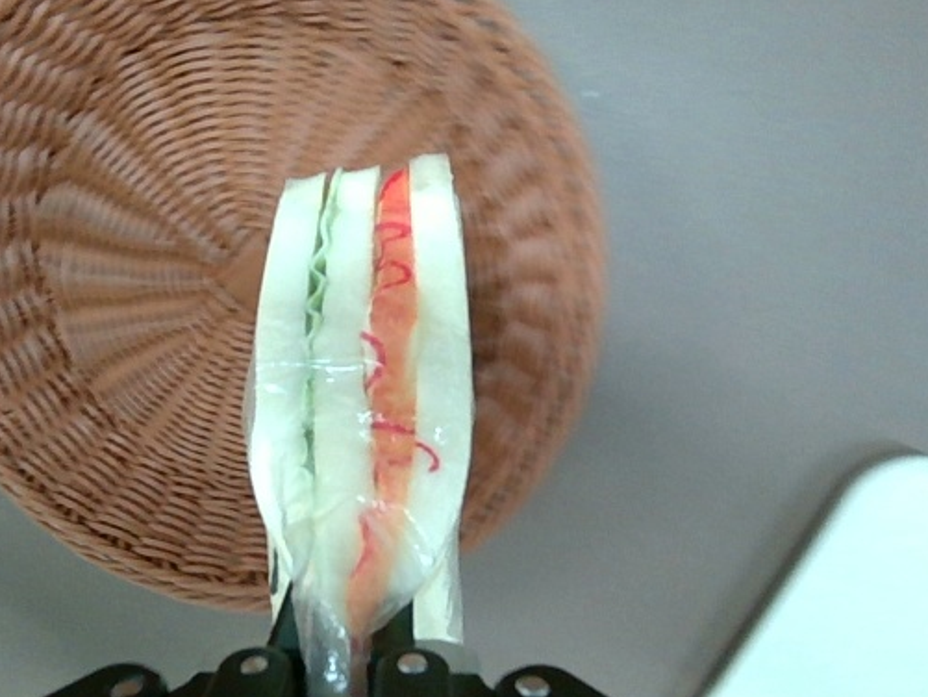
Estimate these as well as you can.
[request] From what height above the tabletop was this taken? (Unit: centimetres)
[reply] The camera is at 33.2cm.
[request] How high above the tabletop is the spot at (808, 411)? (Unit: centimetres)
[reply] Its height is 0.0cm.
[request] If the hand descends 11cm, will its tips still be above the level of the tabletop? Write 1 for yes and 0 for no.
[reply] 1
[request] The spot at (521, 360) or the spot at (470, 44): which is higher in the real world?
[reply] The spot at (470, 44) is higher.
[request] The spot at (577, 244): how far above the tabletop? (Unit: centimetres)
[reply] It's 5.8cm up.
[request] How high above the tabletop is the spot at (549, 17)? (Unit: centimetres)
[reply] It's 0.0cm up.
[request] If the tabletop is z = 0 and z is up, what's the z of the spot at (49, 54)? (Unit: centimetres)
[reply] Its height is 3.3cm.
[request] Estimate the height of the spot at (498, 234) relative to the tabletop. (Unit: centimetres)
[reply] It's 1.5cm up.
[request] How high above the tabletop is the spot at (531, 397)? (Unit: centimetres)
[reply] Its height is 4.7cm.
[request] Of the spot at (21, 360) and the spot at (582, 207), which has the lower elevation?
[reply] The spot at (21, 360) is lower.
